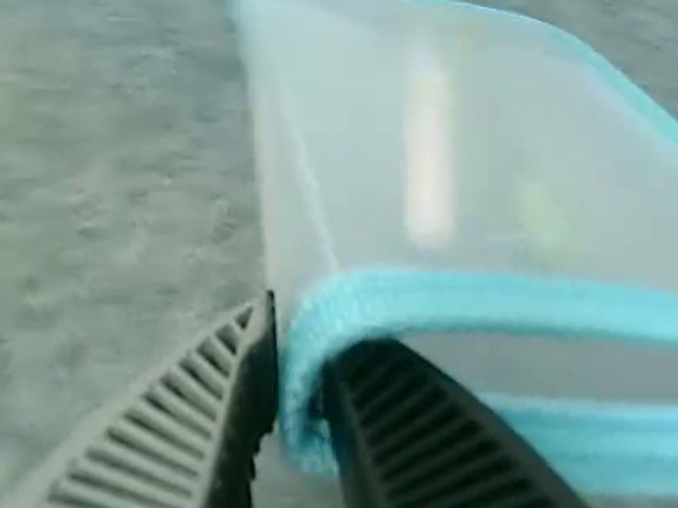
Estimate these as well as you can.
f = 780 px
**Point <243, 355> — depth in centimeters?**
11.6 cm

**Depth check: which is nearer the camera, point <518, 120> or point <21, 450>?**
point <21, 450>

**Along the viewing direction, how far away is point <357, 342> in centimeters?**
12.0 cm

